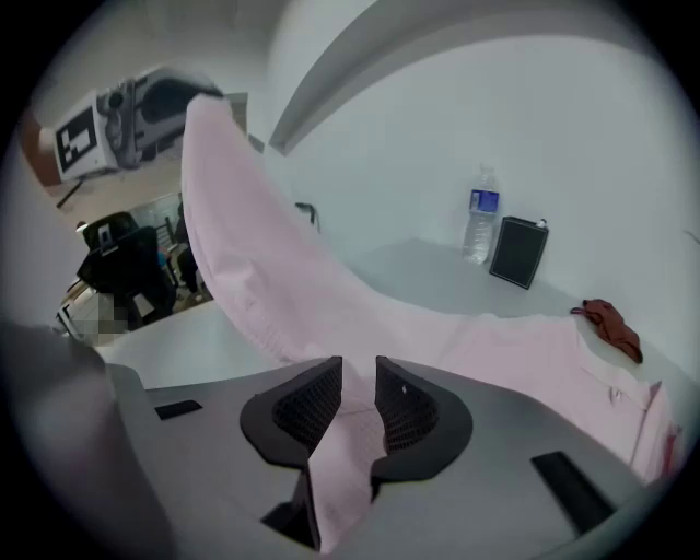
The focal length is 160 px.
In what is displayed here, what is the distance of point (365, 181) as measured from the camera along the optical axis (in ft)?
1.94

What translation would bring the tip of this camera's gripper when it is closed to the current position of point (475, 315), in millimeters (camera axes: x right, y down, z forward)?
(160, -5, 78)

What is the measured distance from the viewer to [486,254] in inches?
11.91

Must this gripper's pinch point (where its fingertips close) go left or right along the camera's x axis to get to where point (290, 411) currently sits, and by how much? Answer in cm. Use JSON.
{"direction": "left", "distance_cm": 2.3}

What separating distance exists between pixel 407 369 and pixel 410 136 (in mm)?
558

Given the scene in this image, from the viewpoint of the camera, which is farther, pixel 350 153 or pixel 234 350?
pixel 350 153

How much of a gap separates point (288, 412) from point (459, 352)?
0.15 metres

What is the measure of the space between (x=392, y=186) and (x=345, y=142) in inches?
13.71

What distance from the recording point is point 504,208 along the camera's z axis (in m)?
0.27

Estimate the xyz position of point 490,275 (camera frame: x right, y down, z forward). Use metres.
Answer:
(0.263, -0.006, 0.274)

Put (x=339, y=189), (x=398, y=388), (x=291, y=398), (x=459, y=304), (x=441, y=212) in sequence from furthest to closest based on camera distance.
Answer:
(x=339, y=189) → (x=441, y=212) → (x=459, y=304) → (x=398, y=388) → (x=291, y=398)

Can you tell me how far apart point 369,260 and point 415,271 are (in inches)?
3.93

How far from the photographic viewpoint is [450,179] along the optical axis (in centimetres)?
34.7

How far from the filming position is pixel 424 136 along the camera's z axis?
0.35 m

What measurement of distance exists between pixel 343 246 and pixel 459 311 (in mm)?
760

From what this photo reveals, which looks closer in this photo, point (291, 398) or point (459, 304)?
point (291, 398)

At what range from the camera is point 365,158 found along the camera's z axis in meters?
0.55

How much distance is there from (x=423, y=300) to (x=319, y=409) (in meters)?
0.19

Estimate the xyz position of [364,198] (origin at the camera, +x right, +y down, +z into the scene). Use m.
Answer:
(0.033, -0.323, 0.633)

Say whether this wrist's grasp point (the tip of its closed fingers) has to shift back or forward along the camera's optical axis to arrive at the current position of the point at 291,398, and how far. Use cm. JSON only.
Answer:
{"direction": "back", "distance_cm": 4.6}

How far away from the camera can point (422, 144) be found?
0.36m

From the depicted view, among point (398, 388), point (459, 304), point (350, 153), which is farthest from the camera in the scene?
point (350, 153)

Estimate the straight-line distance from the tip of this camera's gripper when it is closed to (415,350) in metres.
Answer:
0.08

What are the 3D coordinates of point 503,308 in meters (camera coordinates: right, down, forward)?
(0.213, 0.045, 0.192)

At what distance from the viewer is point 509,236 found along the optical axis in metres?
0.23

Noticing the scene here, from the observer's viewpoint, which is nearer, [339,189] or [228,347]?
[228,347]

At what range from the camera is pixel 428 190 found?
40.8 centimetres
